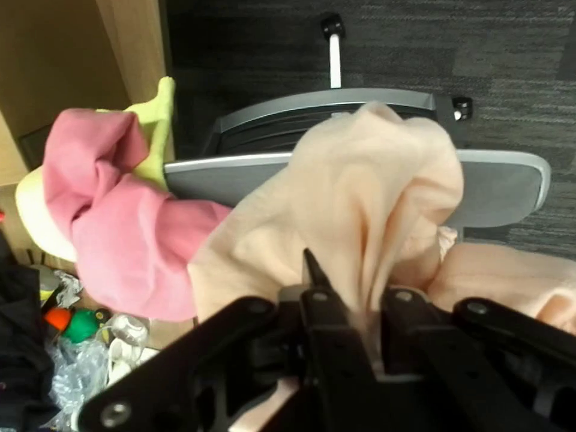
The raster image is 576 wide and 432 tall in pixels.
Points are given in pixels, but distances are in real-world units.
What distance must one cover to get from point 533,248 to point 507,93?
1.747 ft

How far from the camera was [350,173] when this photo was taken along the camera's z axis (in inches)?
6.10

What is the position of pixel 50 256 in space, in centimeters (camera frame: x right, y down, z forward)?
(-48.9, 8.4, 87.5)

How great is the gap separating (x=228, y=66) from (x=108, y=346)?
0.90m

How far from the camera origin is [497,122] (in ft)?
4.41

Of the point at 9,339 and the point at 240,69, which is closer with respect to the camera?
the point at 9,339

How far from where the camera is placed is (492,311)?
122mm

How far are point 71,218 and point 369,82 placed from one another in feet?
3.87

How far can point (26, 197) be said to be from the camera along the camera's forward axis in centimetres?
38.1

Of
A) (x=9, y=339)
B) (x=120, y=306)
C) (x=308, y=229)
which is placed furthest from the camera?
(x=9, y=339)

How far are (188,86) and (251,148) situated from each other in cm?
66.7

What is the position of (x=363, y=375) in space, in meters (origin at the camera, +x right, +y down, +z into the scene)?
(0.015, 0.032, 0.089)

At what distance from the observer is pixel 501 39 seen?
123.7 cm

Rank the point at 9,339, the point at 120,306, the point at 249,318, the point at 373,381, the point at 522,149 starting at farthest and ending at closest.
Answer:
the point at 522,149 > the point at 9,339 > the point at 120,306 > the point at 249,318 > the point at 373,381

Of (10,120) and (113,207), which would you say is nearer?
(113,207)

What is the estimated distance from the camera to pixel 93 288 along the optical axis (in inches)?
12.34

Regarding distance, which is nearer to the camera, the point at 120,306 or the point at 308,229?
the point at 308,229

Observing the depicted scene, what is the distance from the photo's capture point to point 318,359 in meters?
0.09

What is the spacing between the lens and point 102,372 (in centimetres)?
92.5

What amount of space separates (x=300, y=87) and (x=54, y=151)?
1127 mm

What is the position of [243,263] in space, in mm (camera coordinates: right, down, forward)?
(-17, 18, 164)

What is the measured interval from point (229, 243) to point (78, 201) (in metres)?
0.19

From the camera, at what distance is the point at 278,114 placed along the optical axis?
878 mm
